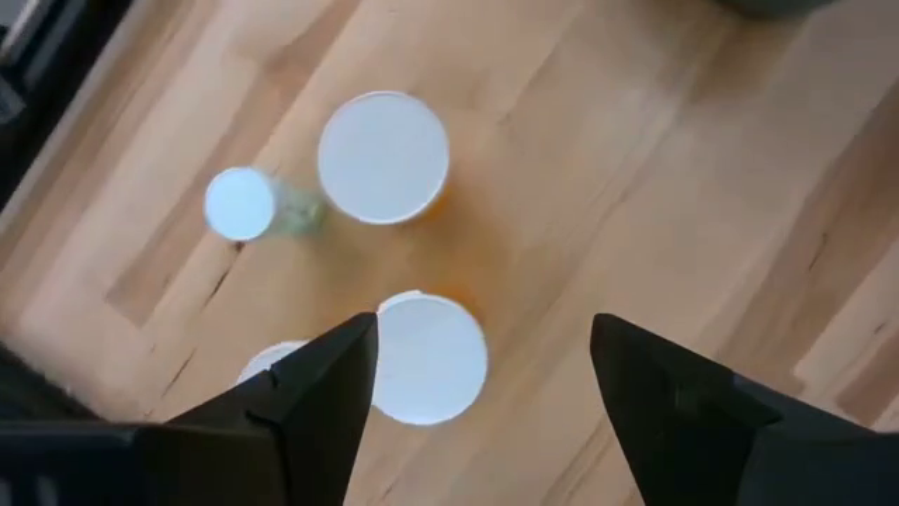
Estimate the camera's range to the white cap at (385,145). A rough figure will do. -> Approx. 15cm
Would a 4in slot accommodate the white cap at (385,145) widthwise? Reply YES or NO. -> YES
